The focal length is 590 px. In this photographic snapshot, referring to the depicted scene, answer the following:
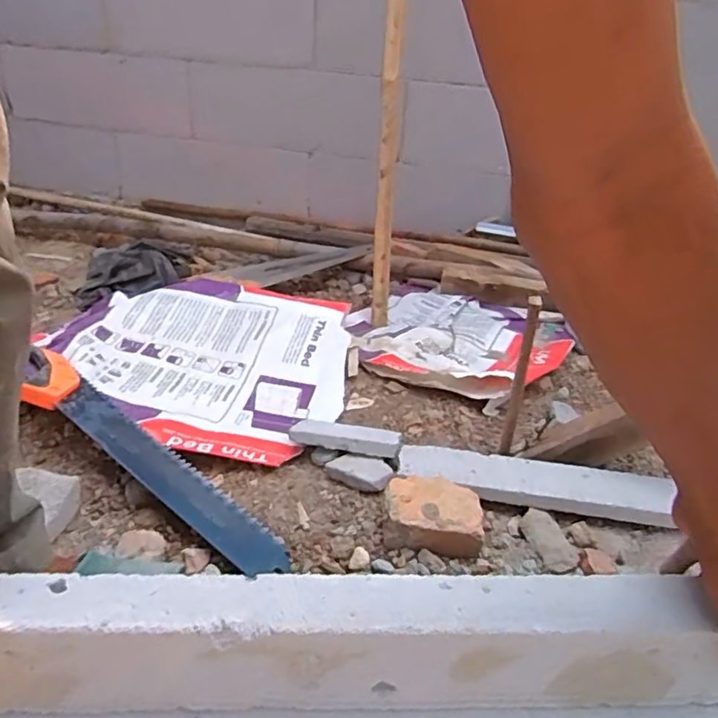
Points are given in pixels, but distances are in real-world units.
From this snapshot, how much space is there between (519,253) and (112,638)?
1.18 meters

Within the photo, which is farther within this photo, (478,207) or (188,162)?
(188,162)

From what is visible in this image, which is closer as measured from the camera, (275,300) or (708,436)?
(708,436)

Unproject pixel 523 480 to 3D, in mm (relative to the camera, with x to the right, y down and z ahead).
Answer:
(203, 149, 728)

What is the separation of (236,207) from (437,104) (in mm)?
623

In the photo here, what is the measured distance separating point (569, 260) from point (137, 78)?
1.76 meters

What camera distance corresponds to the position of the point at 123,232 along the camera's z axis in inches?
61.46

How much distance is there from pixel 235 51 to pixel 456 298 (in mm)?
923

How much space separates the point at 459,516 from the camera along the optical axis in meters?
0.65

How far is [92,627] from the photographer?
0.38 m

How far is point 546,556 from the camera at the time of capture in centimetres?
65.6

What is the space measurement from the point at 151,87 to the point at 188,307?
952 mm

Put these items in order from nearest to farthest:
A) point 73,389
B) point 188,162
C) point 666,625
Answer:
1. point 666,625
2. point 73,389
3. point 188,162

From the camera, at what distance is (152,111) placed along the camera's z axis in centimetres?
170.2

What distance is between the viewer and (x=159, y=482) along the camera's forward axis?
70.0 cm

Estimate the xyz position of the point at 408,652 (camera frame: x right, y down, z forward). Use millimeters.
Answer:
(33, 190, 392)

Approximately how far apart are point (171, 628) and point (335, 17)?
1.45 m

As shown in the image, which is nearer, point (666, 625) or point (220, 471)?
point (666, 625)

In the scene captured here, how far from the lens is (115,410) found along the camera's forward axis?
2.690 ft

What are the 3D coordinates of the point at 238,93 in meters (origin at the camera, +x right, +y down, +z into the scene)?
(-0.323, -0.717, 1.597)

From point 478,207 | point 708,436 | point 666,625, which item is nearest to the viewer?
point 708,436

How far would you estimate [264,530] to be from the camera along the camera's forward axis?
69.0 cm

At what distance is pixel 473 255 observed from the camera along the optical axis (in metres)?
1.36
